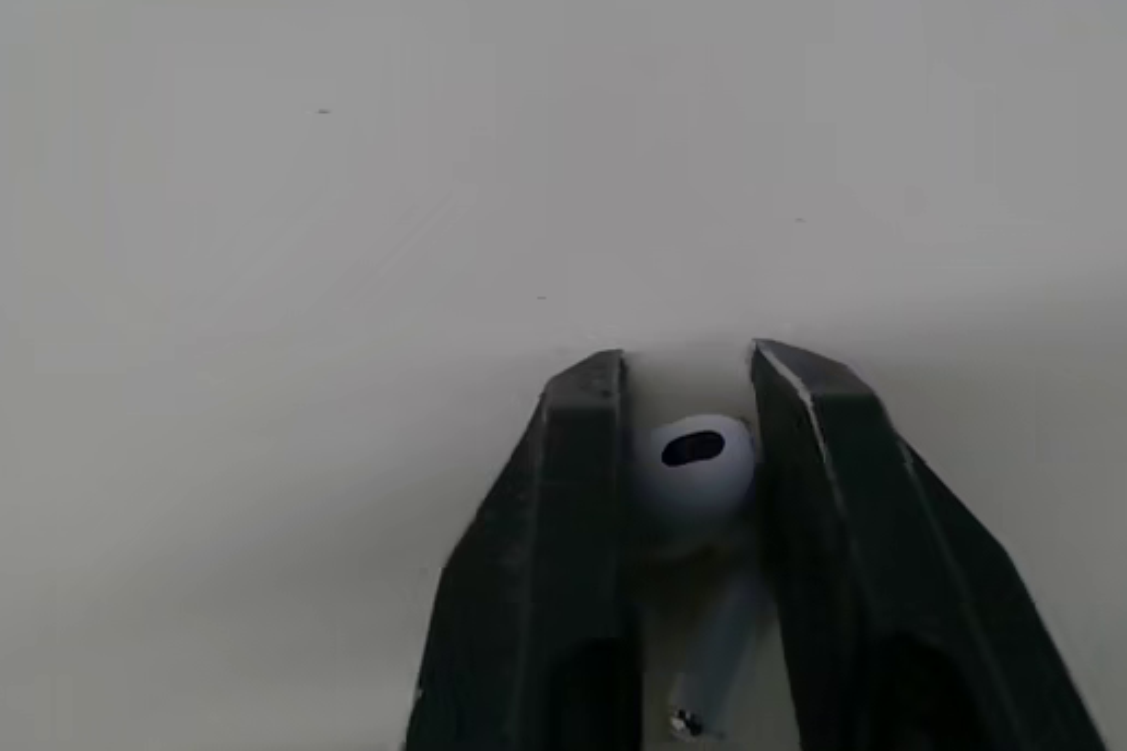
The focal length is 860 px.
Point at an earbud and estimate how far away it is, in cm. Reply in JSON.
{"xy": [695, 463], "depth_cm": 8.3}
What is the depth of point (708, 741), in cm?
8.0
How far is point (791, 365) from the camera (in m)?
0.09
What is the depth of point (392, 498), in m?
0.10
